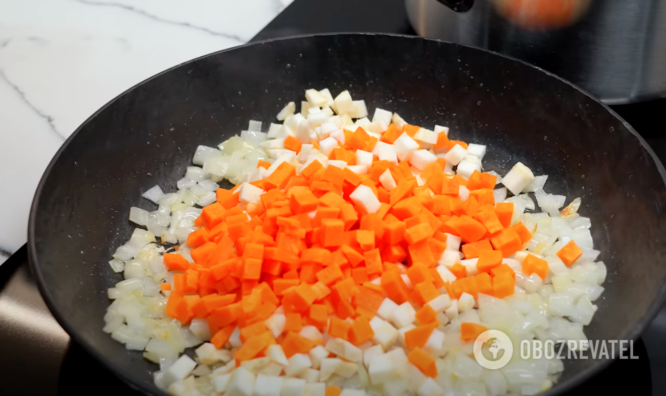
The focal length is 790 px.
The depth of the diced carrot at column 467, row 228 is 31 cm.
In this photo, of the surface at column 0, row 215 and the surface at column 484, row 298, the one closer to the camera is the surface at column 484, row 298.
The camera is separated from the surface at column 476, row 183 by 33 cm.
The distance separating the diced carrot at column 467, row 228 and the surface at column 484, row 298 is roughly 3 cm.
